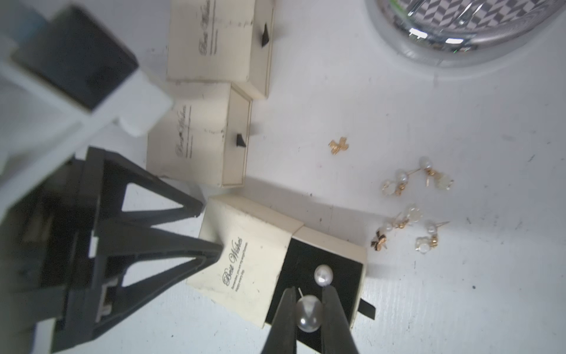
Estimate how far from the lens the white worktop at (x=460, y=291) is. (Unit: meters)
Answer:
~0.155 m
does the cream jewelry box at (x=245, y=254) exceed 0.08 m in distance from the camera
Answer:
Yep
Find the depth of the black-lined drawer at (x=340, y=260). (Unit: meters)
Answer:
~0.136 m
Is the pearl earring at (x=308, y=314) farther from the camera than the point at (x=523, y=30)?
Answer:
Nope
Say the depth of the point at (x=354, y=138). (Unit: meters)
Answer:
~0.171 m
